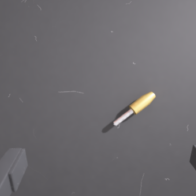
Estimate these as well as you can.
Cam-frame end effector up/down to face the plug @ (x=136, y=107) ... up
the plug @ (x=136, y=107) L/R of the jaws ... right
